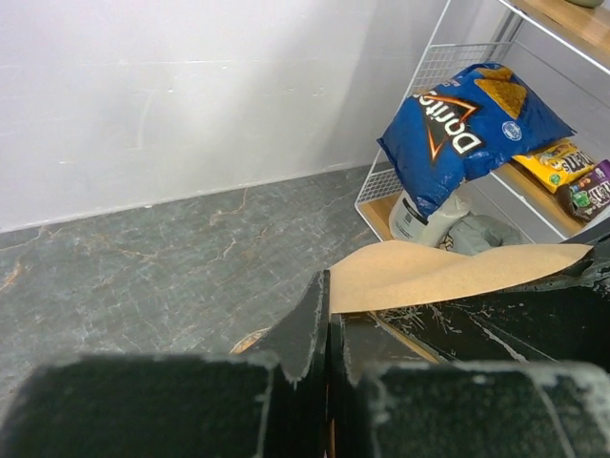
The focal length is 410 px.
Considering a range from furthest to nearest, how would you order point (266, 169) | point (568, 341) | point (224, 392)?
point (266, 169) → point (568, 341) → point (224, 392)

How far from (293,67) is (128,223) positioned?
34.0cm

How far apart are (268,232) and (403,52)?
0.38 metres

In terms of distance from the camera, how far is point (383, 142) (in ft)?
2.04

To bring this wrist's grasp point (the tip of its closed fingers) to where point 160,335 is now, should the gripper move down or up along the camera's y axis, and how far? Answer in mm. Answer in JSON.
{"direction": "down", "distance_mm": 116}

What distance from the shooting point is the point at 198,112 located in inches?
23.42

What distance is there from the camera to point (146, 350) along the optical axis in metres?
0.52

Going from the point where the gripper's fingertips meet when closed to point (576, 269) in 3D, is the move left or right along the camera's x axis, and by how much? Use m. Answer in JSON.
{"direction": "right", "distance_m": 0.078}

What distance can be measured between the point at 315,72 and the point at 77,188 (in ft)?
1.25

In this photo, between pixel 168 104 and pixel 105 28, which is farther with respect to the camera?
pixel 168 104

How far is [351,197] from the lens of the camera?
781 mm

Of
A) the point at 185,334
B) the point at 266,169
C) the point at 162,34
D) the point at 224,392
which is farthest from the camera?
the point at 266,169

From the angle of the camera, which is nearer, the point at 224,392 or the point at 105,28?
the point at 224,392

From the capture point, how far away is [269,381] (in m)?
0.03

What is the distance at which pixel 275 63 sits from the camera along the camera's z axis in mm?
591

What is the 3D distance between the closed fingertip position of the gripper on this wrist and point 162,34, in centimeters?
46.1

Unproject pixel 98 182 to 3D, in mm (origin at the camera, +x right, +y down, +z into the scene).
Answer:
(-292, -66, 606)

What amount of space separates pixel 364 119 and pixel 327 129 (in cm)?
7.9

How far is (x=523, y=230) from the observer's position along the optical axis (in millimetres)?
713

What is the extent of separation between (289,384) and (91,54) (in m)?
0.54

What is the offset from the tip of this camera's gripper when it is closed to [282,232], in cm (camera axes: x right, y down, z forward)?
(-4.5, -1.3, 54.1)

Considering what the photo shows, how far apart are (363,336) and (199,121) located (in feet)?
1.88

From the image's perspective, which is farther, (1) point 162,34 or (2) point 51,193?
(2) point 51,193

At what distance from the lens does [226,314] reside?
57.3 centimetres

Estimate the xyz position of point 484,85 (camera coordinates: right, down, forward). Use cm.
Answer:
(24.4, -19.5, 53.9)

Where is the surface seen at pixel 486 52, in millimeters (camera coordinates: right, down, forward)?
(278, -270, 609)

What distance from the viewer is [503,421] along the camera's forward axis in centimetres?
2.9
